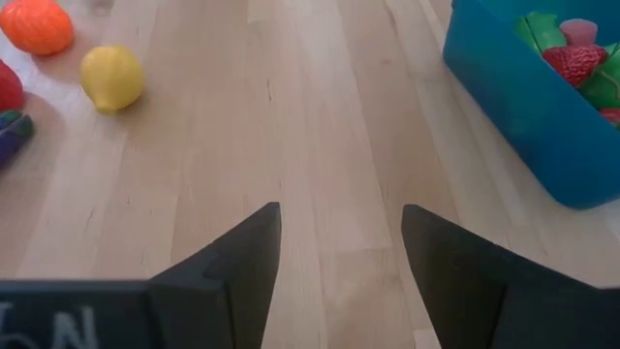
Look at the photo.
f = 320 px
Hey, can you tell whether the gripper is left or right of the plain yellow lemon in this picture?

right

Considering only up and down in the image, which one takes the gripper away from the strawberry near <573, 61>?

down

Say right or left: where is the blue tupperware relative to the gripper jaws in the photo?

right

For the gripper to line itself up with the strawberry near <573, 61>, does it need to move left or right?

right

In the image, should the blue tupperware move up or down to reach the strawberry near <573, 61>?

up

